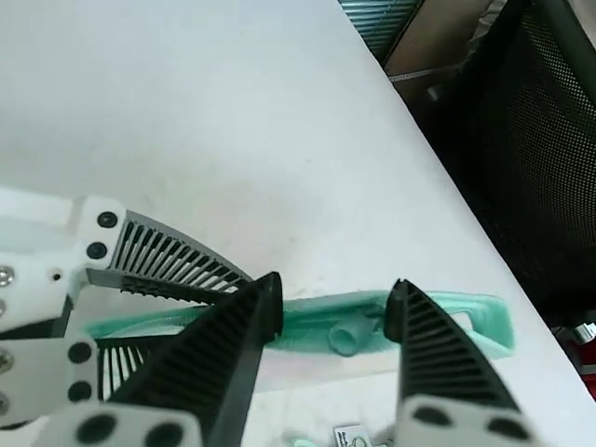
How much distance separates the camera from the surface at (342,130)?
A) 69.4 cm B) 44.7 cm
B
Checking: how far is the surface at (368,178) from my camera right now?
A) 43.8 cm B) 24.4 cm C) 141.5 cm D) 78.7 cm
A
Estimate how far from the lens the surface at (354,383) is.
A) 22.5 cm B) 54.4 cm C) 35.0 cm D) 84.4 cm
C
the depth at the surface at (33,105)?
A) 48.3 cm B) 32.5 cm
B
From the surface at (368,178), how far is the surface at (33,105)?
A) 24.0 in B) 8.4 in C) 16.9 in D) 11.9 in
D
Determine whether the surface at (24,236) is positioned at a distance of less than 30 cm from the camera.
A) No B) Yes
B
